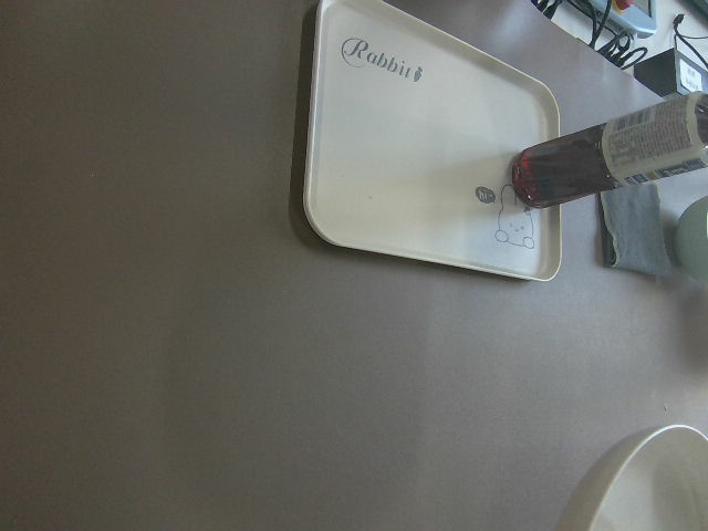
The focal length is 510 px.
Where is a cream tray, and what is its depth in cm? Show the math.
Pixel: (420, 145)
Edge pixels: (430, 261), (445, 32)
Span in pixels = √((445 - 430)² + (261 - 32)²) = 229 px
True span ≈ 22.4 cm
Distance from the camera = focal length · true span / span in pixels = 510 · 22.4 / 229 = 49.9 cm
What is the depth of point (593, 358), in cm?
57.9
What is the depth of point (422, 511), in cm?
42.3
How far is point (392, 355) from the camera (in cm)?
42.4
